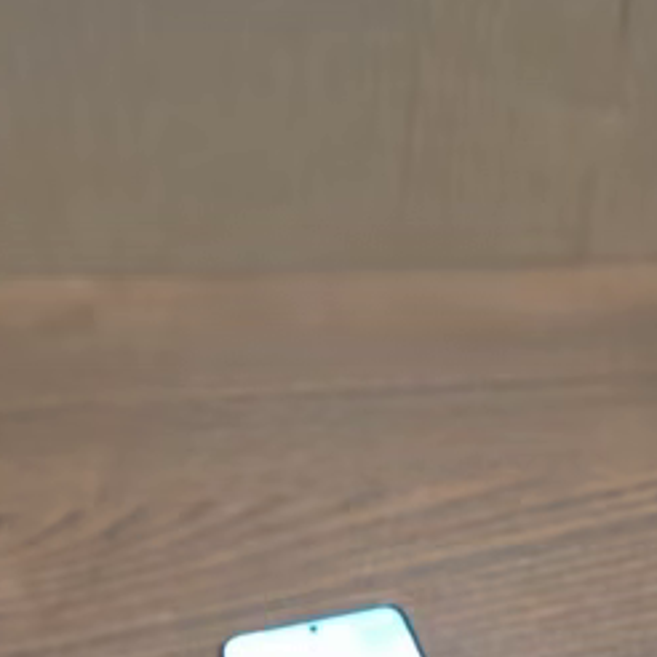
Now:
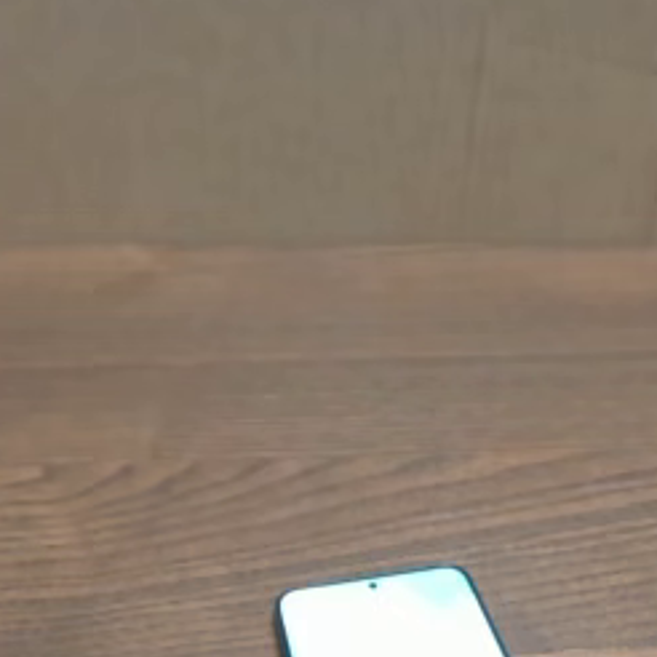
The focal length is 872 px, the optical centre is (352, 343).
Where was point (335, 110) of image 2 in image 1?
[273, 142]
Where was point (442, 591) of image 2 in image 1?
[378, 632]
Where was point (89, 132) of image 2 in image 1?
[27, 167]
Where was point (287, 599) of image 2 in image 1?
[230, 645]
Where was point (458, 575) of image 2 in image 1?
[394, 614]
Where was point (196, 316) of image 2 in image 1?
[139, 352]
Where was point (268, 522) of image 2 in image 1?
[212, 566]
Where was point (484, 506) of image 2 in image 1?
[421, 541]
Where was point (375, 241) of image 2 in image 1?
[316, 268]
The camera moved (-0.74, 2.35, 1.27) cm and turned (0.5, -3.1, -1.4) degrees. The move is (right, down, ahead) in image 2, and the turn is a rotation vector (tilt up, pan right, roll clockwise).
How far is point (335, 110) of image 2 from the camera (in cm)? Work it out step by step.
Match in image 1: (273, 142)
Lens distortion: small
Corrected for the turn = (273, 142) rotated by (-0.5, 3.1, 1.4) degrees = (325, 149)
Disparity in y = 149 - 110 = 39 px
Pixels from centre = 149 - 343 = -194 px
Depth = (focal length · move down - pixels from centre · move ahead) / disparity = (872 · 2.35 - (-194) · 1.27) / 39 = (2049.2 - (-246.38)) / 39 = 2295.58 / 39 = 58.9 cm
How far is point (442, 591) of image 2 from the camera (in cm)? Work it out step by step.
Match in image 1: (378, 632)
Lens distortion: small
Corrected for the turn = (378, 632) rotated by (-0.5, 3.1, 1.4) degrees = (418, 642)
Disparity in y = 642 - 591 = 51 px
Pixels from centre = 642 - 343 = 299 px
Depth = (focal length · move down - pixels from centre · move ahead) / disparity = (872 · 2.35 - 299 · 1.27) / 51 = (2049.2 - 379.73) / 51 = 1669.47 / 51 = 32.7 cm
